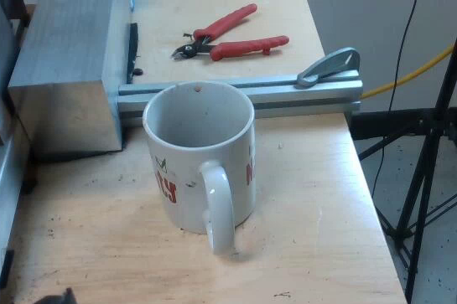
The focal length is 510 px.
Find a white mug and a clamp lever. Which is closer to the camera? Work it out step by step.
White mug: at (201, 155), depth: about 36.2 cm
Clamp lever: at (327, 65), depth: about 52.5 cm
Compare the depths: 36.2 < 52.5
Closer: white mug
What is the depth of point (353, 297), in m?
0.386
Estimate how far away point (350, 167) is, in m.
0.482
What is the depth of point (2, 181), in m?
0.398
